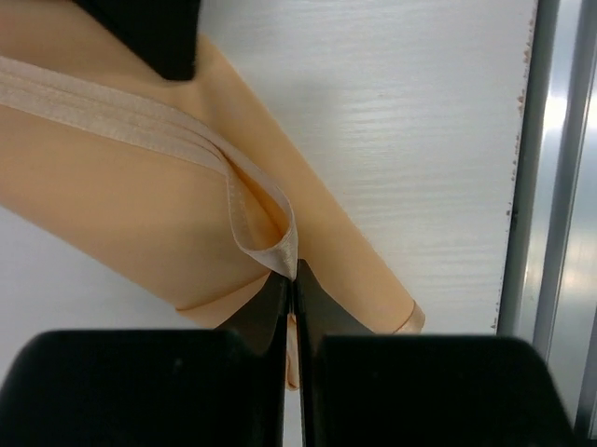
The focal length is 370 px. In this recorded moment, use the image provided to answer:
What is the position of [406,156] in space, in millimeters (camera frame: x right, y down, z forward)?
(49, -31, 166)

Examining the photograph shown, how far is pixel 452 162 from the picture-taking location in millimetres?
167

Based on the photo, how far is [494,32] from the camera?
153 mm

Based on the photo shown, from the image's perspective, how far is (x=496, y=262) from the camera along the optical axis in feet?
0.585

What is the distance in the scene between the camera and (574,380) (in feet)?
0.637

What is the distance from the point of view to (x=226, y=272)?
0.164 meters

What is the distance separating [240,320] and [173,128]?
101 mm

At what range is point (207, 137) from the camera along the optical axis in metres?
0.154

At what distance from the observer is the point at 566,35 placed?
0.502 feet

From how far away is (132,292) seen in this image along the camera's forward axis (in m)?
0.185

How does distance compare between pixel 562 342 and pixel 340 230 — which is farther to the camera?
pixel 562 342

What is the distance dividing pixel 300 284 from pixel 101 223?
0.107 meters

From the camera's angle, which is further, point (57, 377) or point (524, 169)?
point (524, 169)

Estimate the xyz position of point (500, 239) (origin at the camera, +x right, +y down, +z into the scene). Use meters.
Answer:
(0.097, 0.007, 0.176)

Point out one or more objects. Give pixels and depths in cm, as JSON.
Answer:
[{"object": "rail", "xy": [550, 186], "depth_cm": 16.8}, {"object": "napkin", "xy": [140, 186], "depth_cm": 16.2}]

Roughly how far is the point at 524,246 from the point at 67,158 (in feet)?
0.710

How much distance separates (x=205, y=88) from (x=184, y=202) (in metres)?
0.050

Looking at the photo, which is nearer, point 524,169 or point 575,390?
point 524,169
